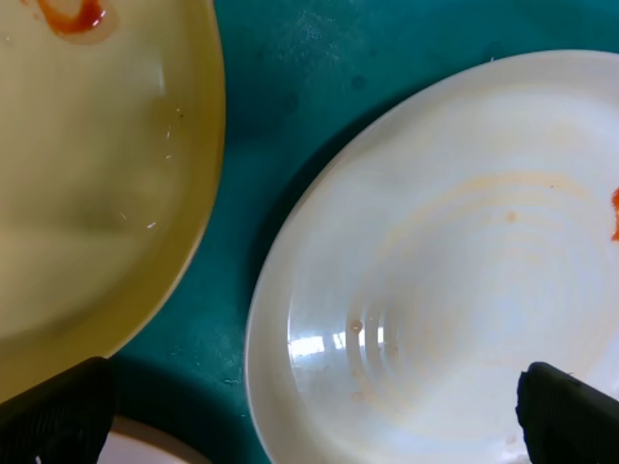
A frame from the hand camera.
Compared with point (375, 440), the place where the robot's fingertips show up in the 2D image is higher.
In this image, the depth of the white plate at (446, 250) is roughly 148 mm.
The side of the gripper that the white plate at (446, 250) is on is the right.
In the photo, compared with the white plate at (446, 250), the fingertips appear lower.
